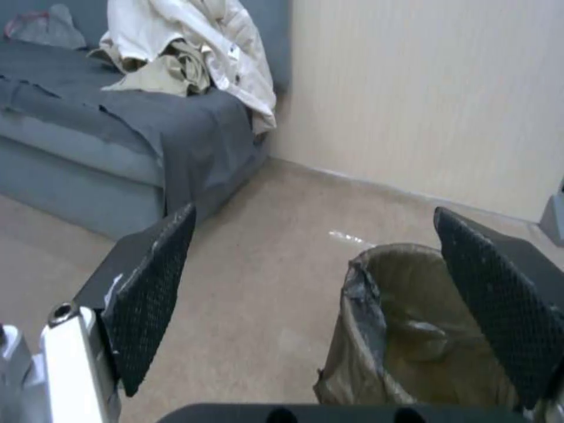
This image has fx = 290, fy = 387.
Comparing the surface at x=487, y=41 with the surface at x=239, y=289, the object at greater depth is the surface at x=487, y=41.
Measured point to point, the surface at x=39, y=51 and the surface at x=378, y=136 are 138.0 cm apart.
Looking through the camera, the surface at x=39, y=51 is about 112.5 cm away.
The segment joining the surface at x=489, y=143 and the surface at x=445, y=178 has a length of 18.0 cm.
